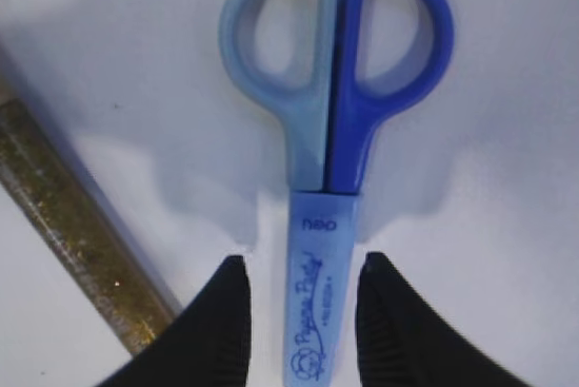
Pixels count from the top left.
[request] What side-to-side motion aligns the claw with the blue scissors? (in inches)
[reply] Right by 0.3 inches.
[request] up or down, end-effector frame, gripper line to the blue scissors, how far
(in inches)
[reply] Up by 1.2 inches.
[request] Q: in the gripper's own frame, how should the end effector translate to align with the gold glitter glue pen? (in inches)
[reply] Left by 2.2 inches and up by 0.4 inches.
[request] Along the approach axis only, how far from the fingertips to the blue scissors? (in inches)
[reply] 0.6 inches.
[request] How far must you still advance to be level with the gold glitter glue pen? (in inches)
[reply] 0.4 inches.
